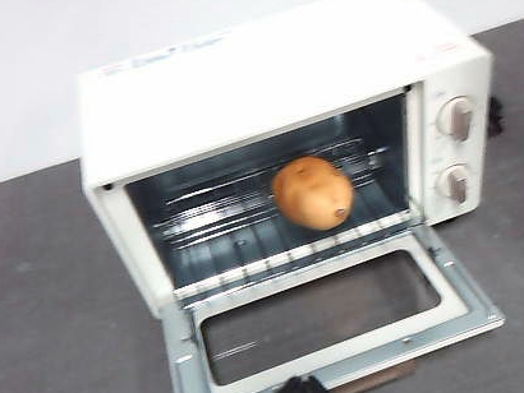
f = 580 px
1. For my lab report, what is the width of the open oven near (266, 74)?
36.1 cm
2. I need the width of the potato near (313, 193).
7.8 cm
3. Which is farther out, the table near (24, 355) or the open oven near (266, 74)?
The table
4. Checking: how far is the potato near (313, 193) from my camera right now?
53.6 cm
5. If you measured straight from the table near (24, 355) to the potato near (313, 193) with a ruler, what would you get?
36.5 cm
